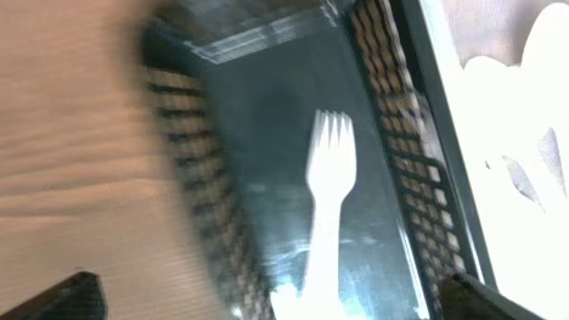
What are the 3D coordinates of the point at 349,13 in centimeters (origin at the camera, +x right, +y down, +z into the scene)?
(3.8, -8.7, 23.6)

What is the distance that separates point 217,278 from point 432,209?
0.121m

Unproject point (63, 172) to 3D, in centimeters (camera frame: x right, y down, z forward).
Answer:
(-15.2, 0.8, 26.4)

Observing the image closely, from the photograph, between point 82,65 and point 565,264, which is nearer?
point 82,65

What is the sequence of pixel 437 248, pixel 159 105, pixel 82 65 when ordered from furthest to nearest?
1. pixel 82 65
2. pixel 437 248
3. pixel 159 105

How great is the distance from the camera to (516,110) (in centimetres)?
26.2

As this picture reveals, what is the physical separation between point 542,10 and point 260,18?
180mm

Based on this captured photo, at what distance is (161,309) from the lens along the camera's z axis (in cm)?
27.9

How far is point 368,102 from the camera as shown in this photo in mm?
259

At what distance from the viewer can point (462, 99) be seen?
25.6 centimetres

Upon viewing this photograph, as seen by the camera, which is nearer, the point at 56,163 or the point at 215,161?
the point at 215,161

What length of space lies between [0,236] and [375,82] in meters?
0.276

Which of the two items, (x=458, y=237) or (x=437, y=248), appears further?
(x=437, y=248)

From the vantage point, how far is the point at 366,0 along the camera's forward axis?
7.97 inches

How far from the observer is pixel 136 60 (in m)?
0.165

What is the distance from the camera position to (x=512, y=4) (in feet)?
0.833

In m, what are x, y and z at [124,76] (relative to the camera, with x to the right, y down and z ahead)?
(-0.106, -0.056, 0.257)

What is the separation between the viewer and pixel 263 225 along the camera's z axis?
268 mm

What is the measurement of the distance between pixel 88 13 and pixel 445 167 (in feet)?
0.771

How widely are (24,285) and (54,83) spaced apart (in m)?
0.146

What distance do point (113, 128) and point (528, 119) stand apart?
0.901ft

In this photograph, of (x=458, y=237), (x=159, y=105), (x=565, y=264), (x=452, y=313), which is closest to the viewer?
(x=452, y=313)

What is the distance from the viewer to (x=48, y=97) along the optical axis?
0.843 ft
